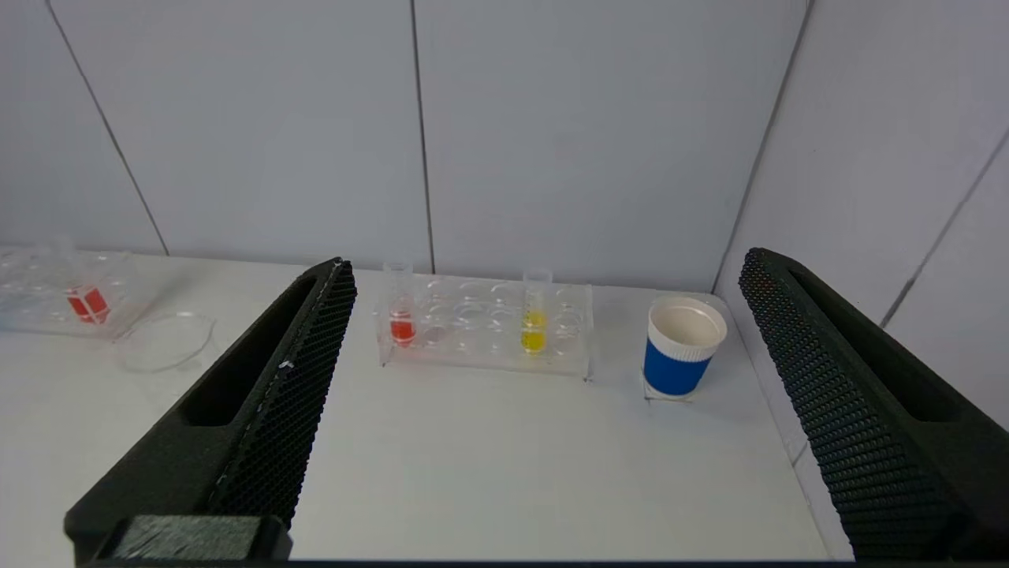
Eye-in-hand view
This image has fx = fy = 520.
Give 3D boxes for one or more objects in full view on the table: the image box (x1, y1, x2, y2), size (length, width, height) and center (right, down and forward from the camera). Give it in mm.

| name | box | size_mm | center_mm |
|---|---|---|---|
| blue and white cup | [642, 296, 727, 399] | [72, 71, 90] | [182, 75, 542] |

